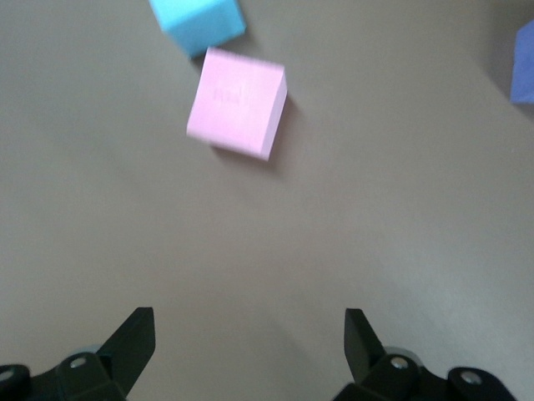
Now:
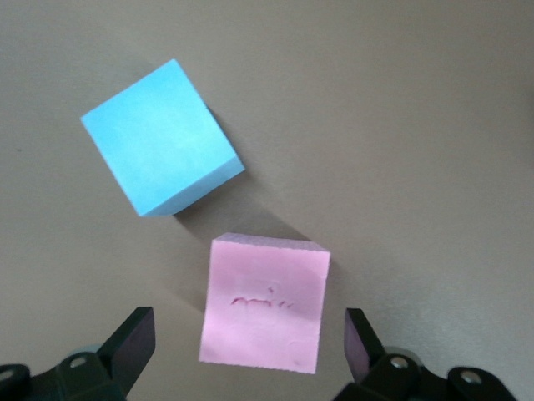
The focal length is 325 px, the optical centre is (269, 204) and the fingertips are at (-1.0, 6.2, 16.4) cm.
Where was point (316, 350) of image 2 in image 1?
[264, 136]
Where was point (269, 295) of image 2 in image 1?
[239, 92]
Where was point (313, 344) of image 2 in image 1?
[262, 128]
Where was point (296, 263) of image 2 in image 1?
[260, 75]
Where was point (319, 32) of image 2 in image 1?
out of view
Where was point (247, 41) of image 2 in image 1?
out of view
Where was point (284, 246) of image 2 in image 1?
[254, 63]
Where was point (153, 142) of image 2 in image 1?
out of view
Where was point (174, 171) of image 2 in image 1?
out of view
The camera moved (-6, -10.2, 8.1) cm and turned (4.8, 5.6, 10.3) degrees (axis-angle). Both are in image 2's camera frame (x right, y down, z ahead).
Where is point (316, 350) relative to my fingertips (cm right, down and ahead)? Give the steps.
Match in image 1: (264, 136)
Lens distortion: small
Corrected for the turn = (264, 136) rotated by (-4.8, -5.6, -10.3) degrees = (223, 168)
Shift in y = 168 − 350 = -182 px
Pixels from centre = 168 − 204 = -36 px
Depth = (focal length × move down − pixels from centre × move ahead) / shift = (325 × (-10.2) − (-36) × 8.1) / (-182) = (-3315 − (-291.6)) / (-182) = -3023.4 / (-182) = 16.6 cm
Right of the camera = (x − centre x) × depth / focal length = (316 − 269) × 16.6 / 325 = 2.4 cm
Down from the camera = (y − centre y) × depth / focal length = (350 − 204) × 16.6 / 325 = 7.5 cm
Offset = (right, down, depth) − fingertips = (2.4, 7.5, 16.6) − (-1.0, 6.2, 16.4) = (3.4, 1.3, 0.2) cm
Between the fingers? maybe
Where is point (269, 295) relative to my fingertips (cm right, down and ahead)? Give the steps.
Match in image 1: (239, 92)
Lens distortion: small
Corrected for the turn = (239, 92) rotated by (-4.8, -5.6, -10.3) degrees = (191, 130)
Shift in y = 130 − 295 = -165 px
Pixels from centre = 130 − 204 = -74 px
Depth = (focal length × move down − pixels from centre × move ahead) / shift = (325 × (-10.2) − (-74) × 8.1) / (-165) = (-3315 − (-599.4)) / (-165) = -2715.6 / (-165) = 16.5 cm
Right of the camera = (x − centre x) × depth / focal length = (269 − 269) × 16.5 / 325 = 0.0 cm
Down from the camera = (y − centre y) × depth / focal length = (295 − 204) × 16.5 / 325 = 4.6 cm
Offset = (right, down, depth) − fingertips = (0.0, 4.6, 16.5) − (-1.0, 6.2, 16.4) = (1.0, -1.6, 0.1) cm
Between the fingers? maybe
